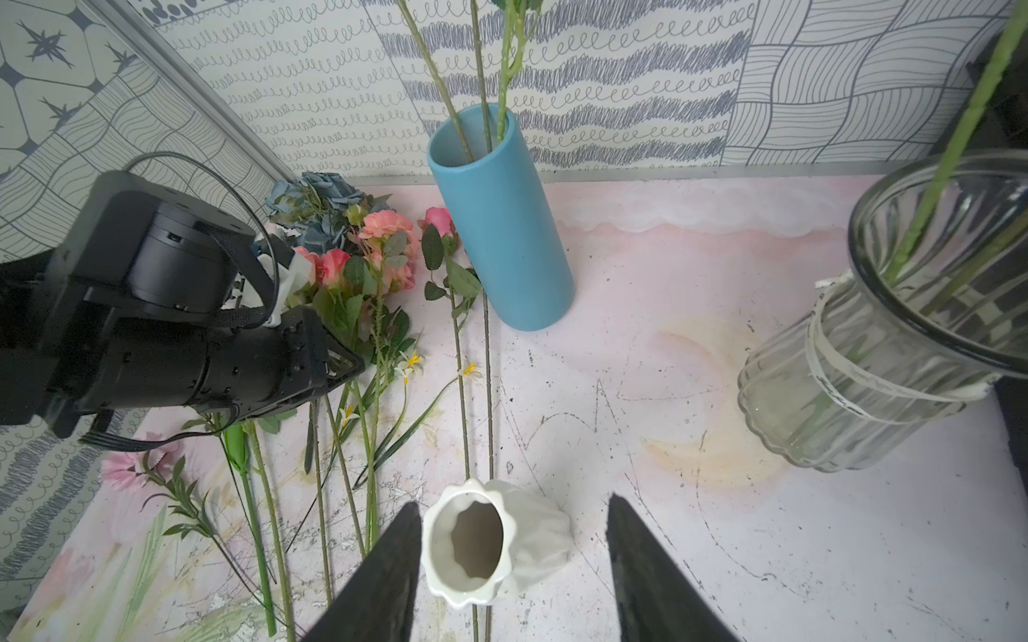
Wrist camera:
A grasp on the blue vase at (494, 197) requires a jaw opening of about 3.1 in.
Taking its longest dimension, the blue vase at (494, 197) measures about 8.4 in.
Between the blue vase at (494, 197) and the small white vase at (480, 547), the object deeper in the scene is the blue vase.
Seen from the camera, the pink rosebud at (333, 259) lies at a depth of 18.3 in.
